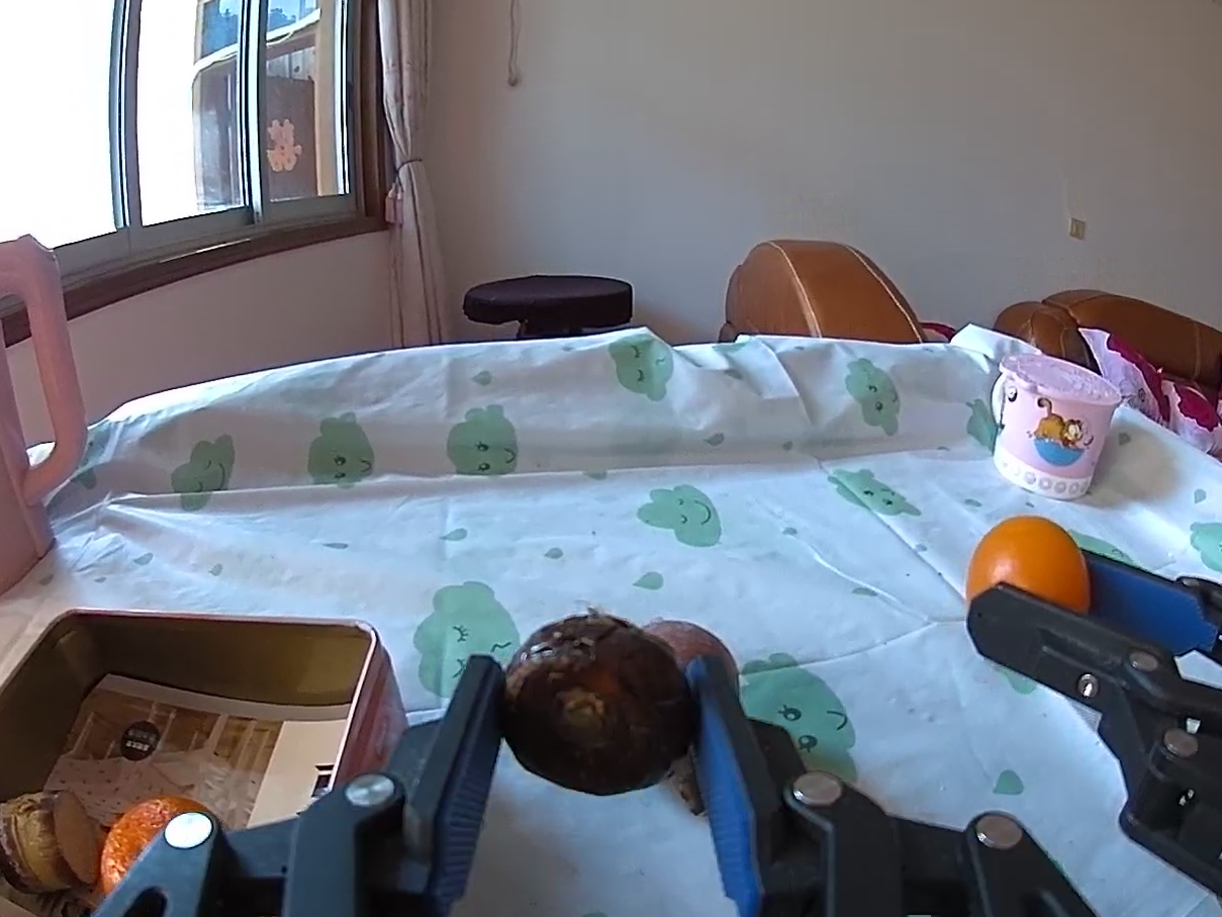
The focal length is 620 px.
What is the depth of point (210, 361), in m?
1.29
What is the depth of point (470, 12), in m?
1.87
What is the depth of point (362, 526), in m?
0.32
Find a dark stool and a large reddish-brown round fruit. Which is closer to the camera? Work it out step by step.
Dark stool: at (552, 306), depth ≈ 194.0 cm
Large reddish-brown round fruit: at (597, 699), depth ≈ 10.3 cm
Compare the depths: 10.3 < 194.0
Answer: large reddish-brown round fruit
